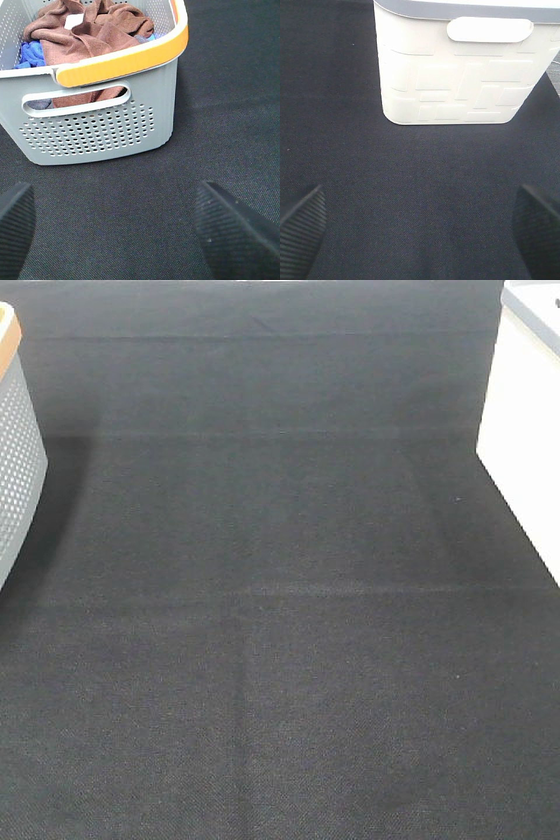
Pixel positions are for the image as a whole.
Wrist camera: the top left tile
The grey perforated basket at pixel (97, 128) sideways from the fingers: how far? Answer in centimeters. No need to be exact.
left by 2 centimeters

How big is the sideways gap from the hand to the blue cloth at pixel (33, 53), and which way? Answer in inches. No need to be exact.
left by 5 inches

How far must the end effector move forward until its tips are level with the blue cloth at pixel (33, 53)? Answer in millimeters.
410 millimeters

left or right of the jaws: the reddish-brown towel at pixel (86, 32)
left

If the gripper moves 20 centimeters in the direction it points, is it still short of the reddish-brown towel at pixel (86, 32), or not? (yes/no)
yes

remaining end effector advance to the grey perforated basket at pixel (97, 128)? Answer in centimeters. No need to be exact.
24 centimeters

